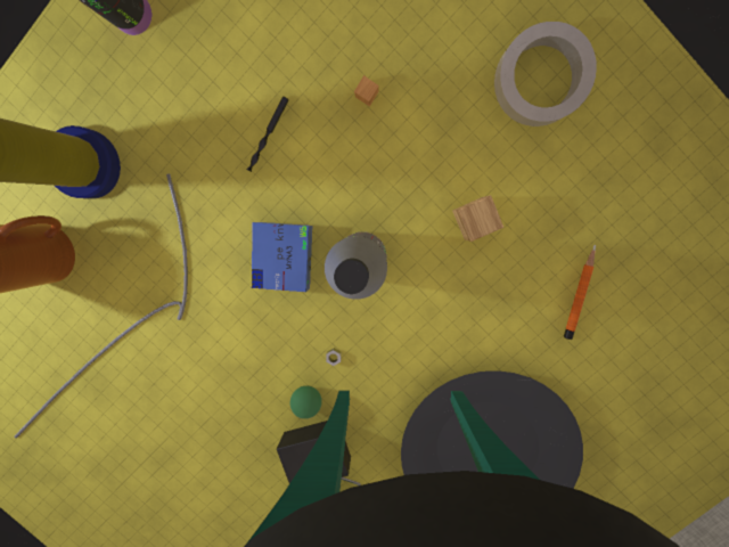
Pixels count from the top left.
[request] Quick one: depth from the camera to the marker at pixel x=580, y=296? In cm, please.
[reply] 47.3 centimetres
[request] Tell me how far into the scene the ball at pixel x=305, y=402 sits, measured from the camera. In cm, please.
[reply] 48.3 centimetres
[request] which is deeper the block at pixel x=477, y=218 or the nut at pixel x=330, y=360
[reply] The nut
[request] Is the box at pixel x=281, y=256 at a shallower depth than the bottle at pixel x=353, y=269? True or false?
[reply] False
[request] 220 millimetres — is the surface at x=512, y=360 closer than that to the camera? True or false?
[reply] False
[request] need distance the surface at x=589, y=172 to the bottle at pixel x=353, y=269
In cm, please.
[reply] 34.3 centimetres
